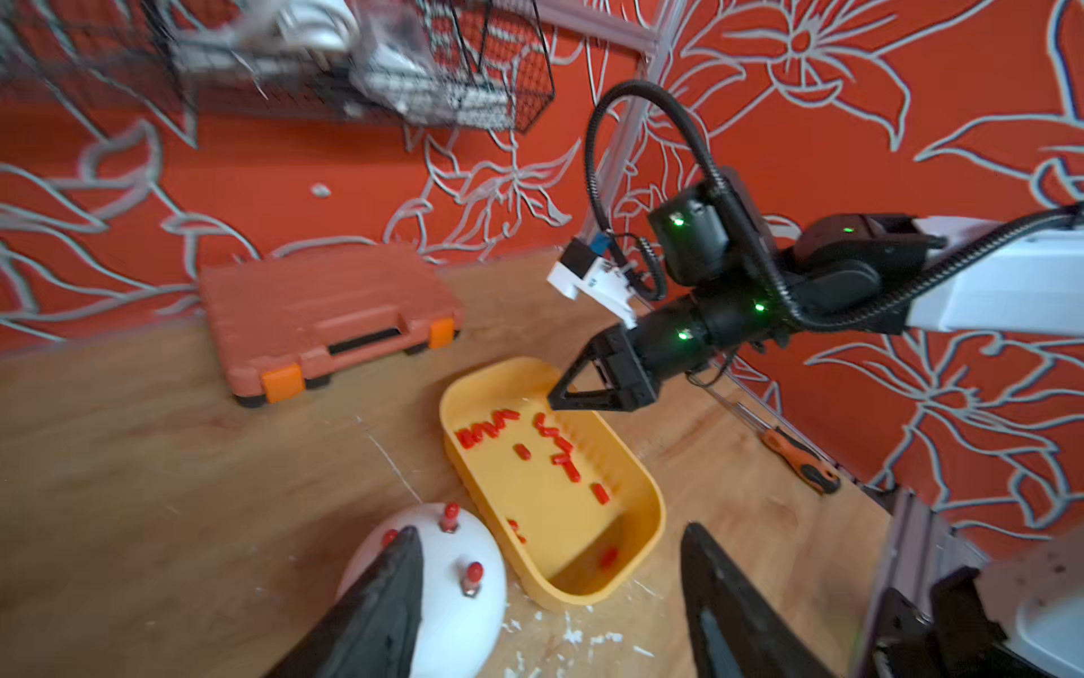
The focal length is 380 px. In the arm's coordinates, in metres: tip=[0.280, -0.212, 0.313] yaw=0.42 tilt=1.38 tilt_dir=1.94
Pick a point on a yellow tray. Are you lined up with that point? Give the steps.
Yellow tray: at (569, 528)
Spot straight below the gripper: below the picture
Error right in the picture ≈ 0.101 m
Error up in the picture ≈ 0.153 m
Picture right, in the arm's axes = (cos(yaw), sin(yaw)) = (cos(0.42), sin(0.42)) = (0.913, 0.408)
Picture up, in the arm's axes = (-sin(yaw), cos(yaw)) = (-0.408, 0.913)
Move = error right × picture right + error up × picture up = 0.101 × (0.913, 0.408) + 0.153 × (-0.408, 0.913) = (0.030, 0.181) m
Target = tip + move = (0.280, -0.212) + (0.030, 0.181) = (0.310, -0.031) m
Length of the move = √(0.030² + 0.181²) = 0.183 m
Lined up (within 0.02 m)? 0.183 ≥ 0.02, so no
